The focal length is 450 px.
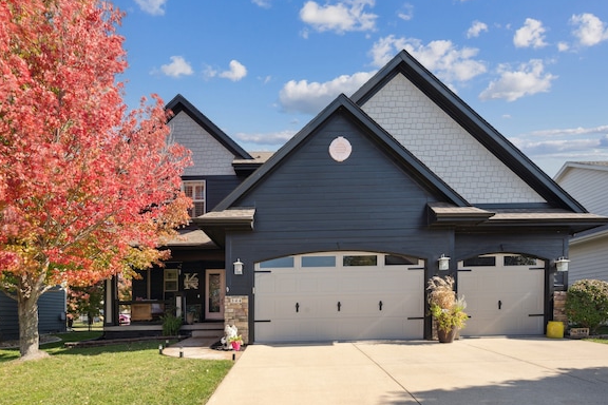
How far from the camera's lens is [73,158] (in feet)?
34.1

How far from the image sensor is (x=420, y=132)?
14.6 metres

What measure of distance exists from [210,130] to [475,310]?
35.8 ft

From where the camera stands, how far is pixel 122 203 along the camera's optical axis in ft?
35.2

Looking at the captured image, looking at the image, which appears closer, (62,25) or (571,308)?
(62,25)

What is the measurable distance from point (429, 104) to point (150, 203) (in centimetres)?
922

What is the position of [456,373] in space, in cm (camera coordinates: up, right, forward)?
(-308, 273, 823)

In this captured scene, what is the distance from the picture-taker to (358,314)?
41.3 feet

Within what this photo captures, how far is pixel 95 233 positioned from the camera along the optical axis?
11.4 metres

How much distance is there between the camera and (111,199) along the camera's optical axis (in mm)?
10712

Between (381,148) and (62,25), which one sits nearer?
(62,25)

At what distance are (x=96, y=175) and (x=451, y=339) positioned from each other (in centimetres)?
978

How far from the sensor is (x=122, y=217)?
1122 centimetres

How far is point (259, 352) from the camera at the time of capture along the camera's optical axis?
35.4 ft

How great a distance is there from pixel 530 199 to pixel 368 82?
6.19 metres

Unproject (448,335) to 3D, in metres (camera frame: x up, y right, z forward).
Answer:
(-3.48, 3.76, 11.96)

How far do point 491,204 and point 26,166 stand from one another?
12.6 metres

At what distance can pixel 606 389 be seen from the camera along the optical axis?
7.10m

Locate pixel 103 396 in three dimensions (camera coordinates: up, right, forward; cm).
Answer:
(-296, -306, 687)

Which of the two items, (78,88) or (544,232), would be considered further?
(544,232)

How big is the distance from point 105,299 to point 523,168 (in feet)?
48.0
